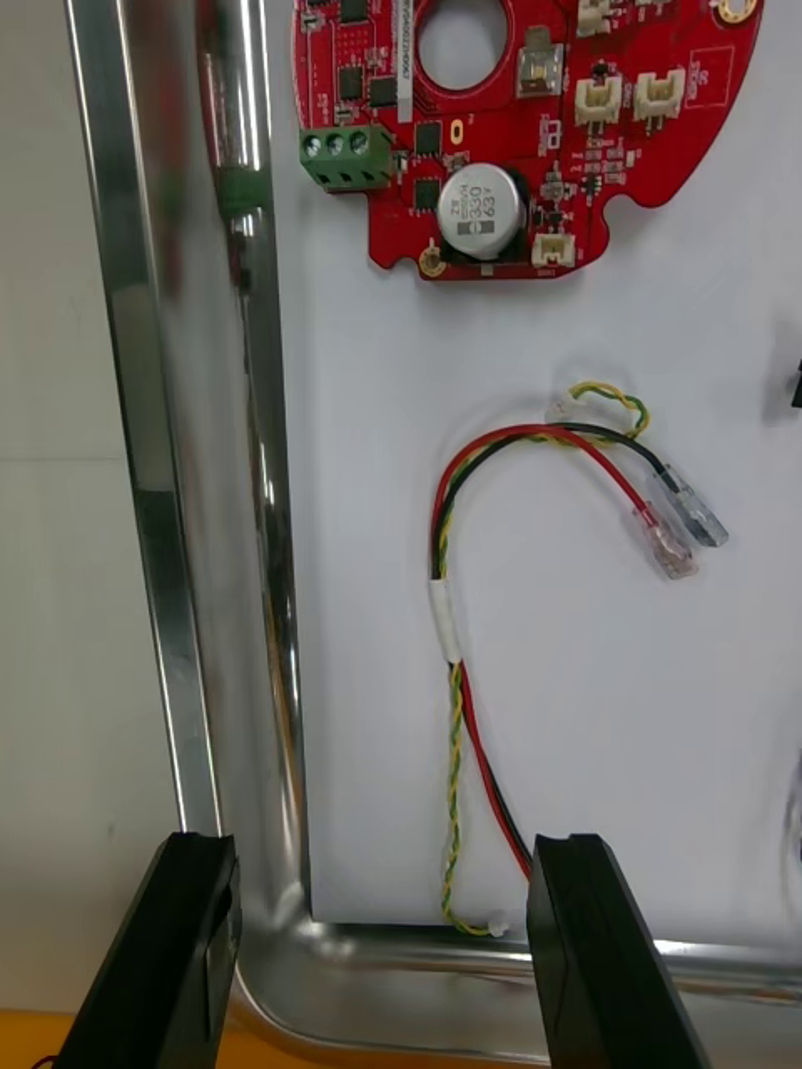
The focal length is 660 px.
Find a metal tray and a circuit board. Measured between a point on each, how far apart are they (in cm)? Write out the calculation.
Metal tray: at (201, 388), depth: about 14.5 cm
Circuit board: at (533, 164), depth: about 13.4 cm
Difference in the image plane: about 8.3 cm
Depth difference = 14.5 - 13.4 = 1.1 cm
Straight-line distance = sqrt(difference in the image plane^2 + depth difference^2) = sqrt(8.3^2 + 1.1^2) = 8.4 cm
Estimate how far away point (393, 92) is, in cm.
13.8
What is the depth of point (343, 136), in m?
0.13
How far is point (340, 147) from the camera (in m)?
0.13
